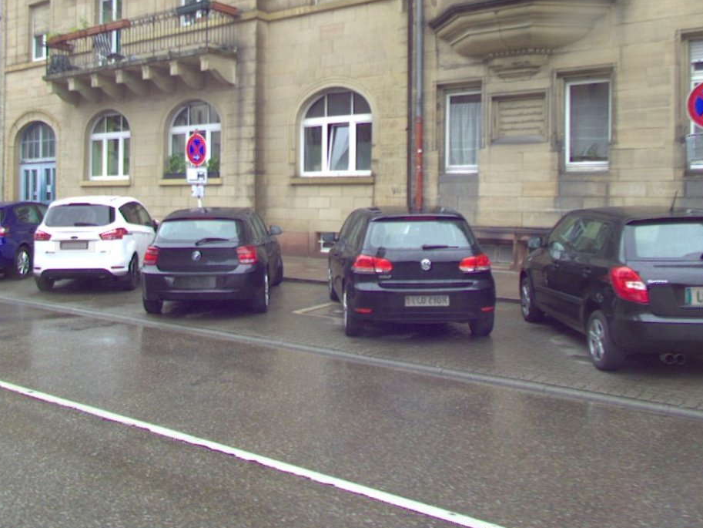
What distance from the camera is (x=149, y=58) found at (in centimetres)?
1894

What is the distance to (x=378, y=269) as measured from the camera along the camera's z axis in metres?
8.70

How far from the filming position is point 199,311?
10401 mm

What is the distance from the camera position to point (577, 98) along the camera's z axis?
14267mm

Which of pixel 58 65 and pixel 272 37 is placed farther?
pixel 58 65

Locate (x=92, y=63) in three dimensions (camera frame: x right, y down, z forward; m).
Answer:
(-7.15, -5.36, 20.22)

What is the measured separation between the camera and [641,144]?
43.0ft

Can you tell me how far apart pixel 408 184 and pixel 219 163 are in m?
4.72

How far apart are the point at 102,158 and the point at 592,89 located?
12.8m

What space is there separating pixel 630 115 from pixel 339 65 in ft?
19.4

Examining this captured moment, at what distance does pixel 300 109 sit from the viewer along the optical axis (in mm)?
16924

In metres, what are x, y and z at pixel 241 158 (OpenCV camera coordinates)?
(-2.52, -2.33, 17.34)

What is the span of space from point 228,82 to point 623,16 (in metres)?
8.33

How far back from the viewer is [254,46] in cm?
1701

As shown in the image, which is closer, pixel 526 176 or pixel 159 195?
pixel 526 176

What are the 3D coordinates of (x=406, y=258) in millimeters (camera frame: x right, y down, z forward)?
(590, -70, 8684)

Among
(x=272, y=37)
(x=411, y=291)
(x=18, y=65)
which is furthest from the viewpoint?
(x=18, y=65)

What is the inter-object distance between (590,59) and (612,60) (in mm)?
369

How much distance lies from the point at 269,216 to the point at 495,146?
5.53 meters

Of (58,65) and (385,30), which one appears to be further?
(58,65)

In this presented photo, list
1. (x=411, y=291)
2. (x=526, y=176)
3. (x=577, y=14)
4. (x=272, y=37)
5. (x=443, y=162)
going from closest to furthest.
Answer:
(x=411, y=291) < (x=577, y=14) < (x=526, y=176) < (x=443, y=162) < (x=272, y=37)

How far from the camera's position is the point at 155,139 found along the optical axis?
1891 centimetres

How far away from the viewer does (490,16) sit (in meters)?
13.3
